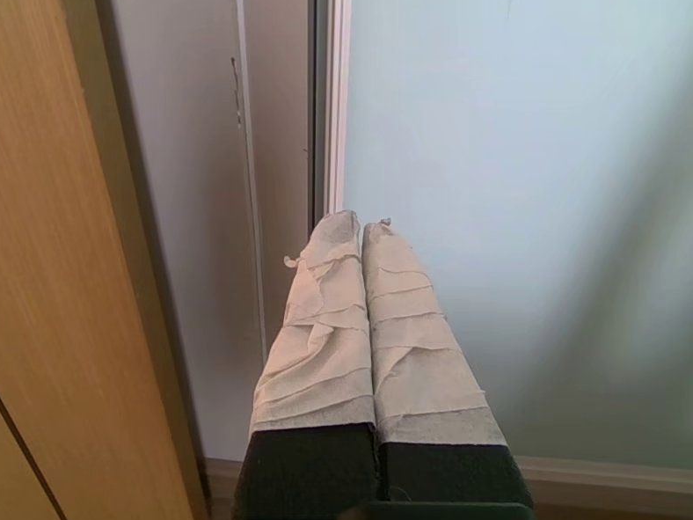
the spot at (543, 22) z-depth: 477 millimeters
farther target (the spot at (241, 360), the spot at (203, 156)): the spot at (241, 360)
sensor-to-spot at (609, 346) distance: 723 millimeters
the spot at (20, 188) camera depth: 445 millimeters
